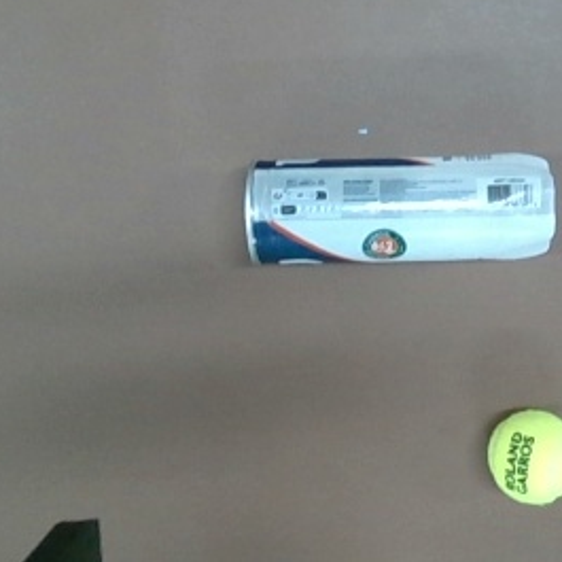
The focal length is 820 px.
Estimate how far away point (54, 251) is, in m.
0.628
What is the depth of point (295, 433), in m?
0.650
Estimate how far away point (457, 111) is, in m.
0.617
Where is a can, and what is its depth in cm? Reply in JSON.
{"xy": [401, 206], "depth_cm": 55.3}
